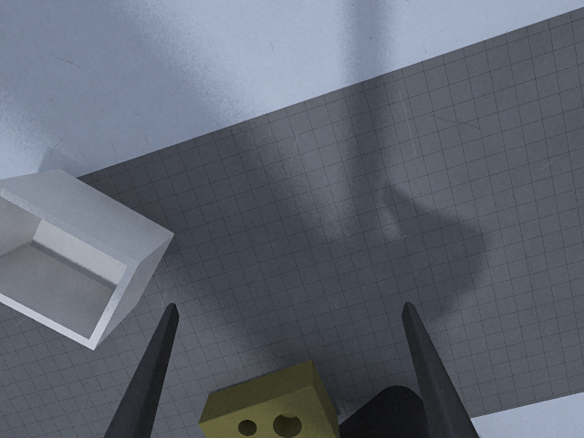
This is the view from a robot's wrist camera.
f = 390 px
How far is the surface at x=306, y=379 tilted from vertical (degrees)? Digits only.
0
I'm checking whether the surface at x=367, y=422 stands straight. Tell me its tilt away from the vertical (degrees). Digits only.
0
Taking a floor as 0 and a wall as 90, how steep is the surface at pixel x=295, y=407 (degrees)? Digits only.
0
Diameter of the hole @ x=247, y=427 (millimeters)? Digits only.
11
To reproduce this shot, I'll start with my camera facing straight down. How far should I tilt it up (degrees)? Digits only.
14
